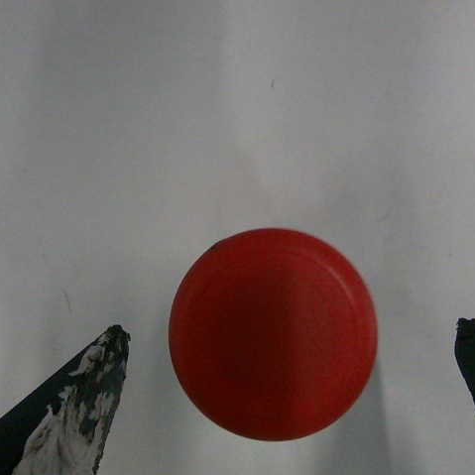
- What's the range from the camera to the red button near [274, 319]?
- Measured from the camera, the red button near [274, 319] is 7.8 cm away.
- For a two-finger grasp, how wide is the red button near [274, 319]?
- The estimated width of the red button near [274, 319] is 3.8 cm.
